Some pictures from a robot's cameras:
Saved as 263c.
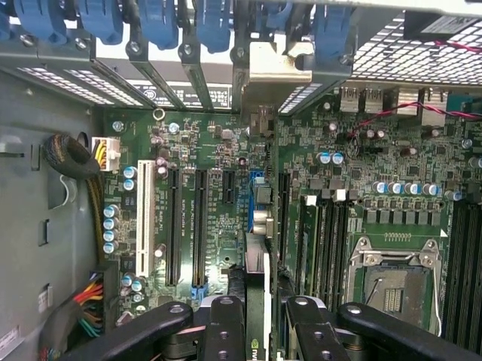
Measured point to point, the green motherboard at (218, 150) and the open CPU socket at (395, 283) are 176 mm apart.
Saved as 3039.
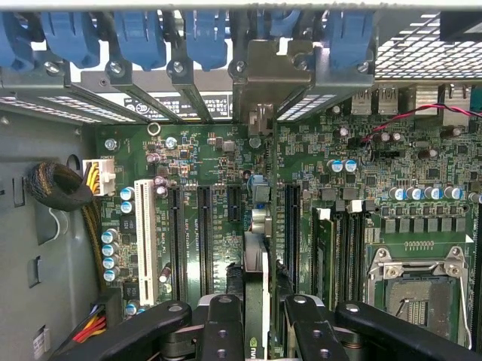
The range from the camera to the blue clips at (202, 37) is 83 mm.
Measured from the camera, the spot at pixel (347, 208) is 198 mm away.
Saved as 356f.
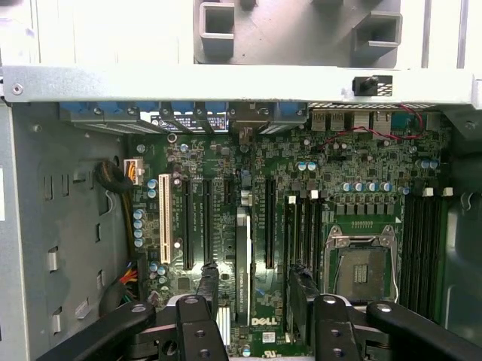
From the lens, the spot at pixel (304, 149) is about 292 mm away.
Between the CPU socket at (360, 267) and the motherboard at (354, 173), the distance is 98 mm.
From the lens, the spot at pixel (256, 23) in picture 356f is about 293 mm away.
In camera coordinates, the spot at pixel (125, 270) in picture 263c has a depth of 225 mm.
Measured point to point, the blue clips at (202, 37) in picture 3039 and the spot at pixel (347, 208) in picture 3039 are 153 mm apart.
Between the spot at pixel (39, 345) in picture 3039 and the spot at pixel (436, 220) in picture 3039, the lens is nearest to the spot at pixel (39, 345) in picture 3039.
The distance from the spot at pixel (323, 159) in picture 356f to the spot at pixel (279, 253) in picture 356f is 103 mm.
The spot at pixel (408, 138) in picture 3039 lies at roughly 210 mm from the camera.
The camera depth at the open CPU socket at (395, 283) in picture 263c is 235 mm.
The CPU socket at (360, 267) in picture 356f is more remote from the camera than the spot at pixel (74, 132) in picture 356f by 108 mm.
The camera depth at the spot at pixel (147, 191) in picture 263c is 215 mm.
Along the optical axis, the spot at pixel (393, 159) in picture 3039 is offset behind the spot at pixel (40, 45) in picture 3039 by 118 mm.
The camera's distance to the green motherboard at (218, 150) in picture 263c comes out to 225 mm.
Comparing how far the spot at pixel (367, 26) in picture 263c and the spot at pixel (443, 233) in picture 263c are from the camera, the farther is the spot at pixel (443, 233) in picture 263c.
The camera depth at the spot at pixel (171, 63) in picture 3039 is 95 mm.
